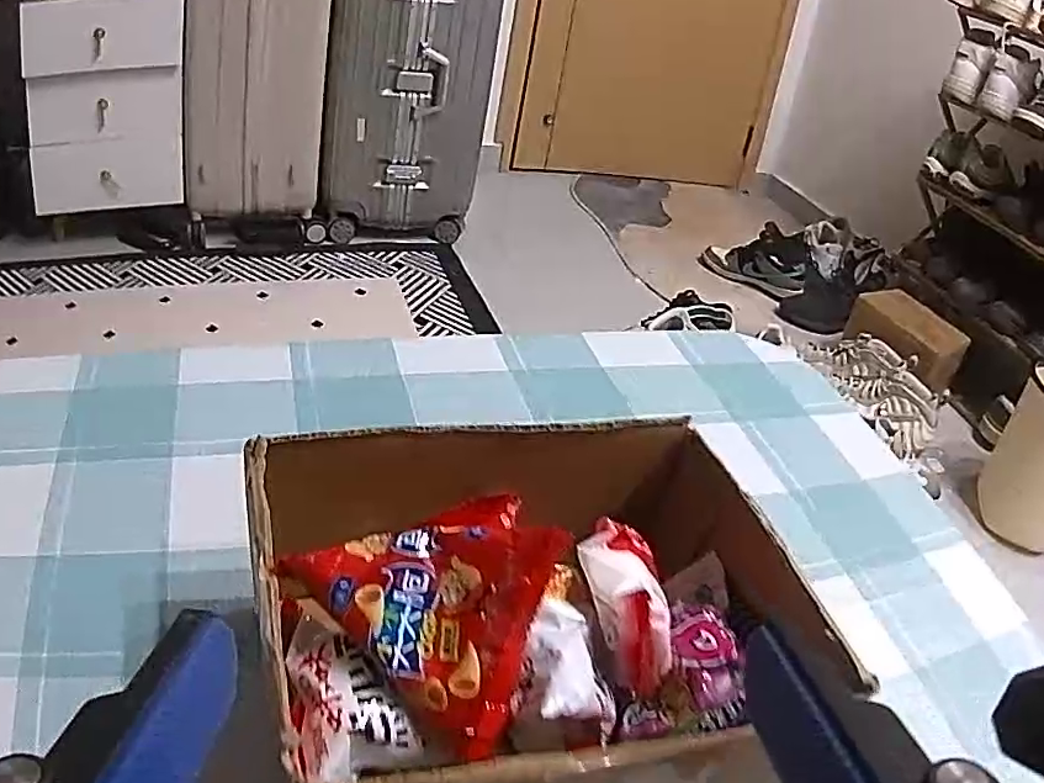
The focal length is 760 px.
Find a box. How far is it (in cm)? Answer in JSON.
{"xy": [895, 318], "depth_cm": 143.1}
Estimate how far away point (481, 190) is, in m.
2.061
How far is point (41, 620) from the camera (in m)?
0.311
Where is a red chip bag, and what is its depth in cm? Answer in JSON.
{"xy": [444, 597], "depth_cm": 25.4}
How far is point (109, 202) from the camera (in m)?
1.451
